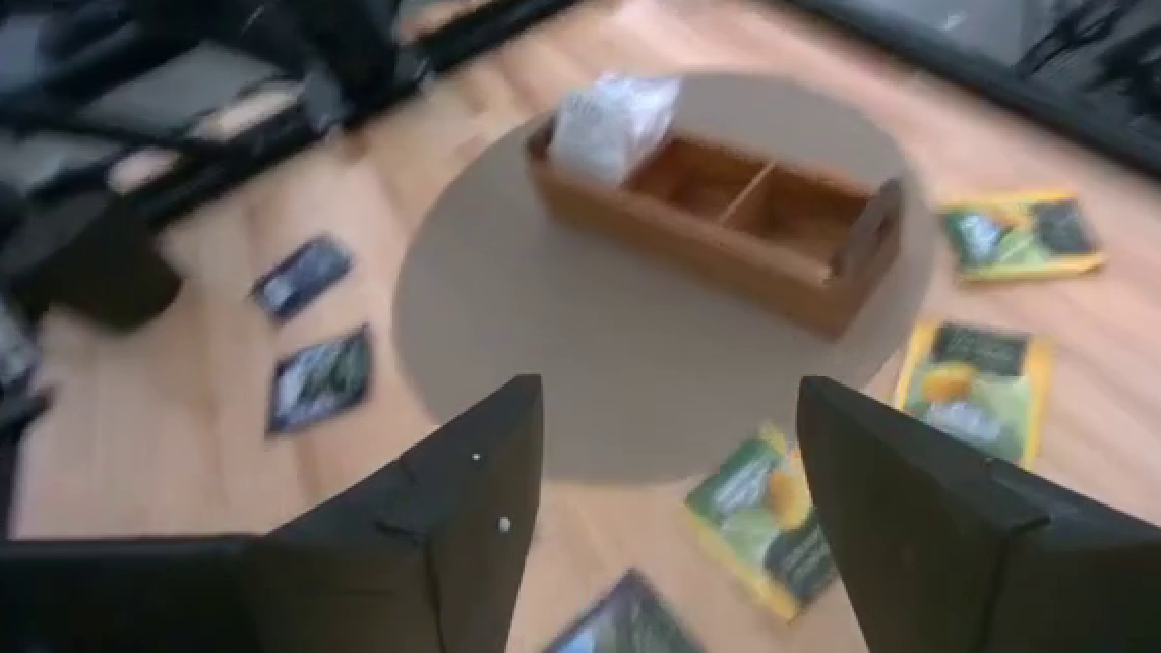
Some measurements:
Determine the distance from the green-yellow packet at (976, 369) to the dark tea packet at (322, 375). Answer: approx. 16.1 inches
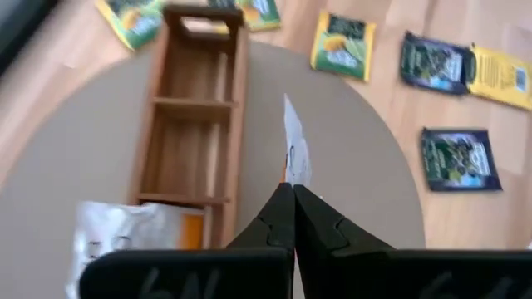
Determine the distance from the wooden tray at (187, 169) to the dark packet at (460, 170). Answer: approx. 10.5 inches
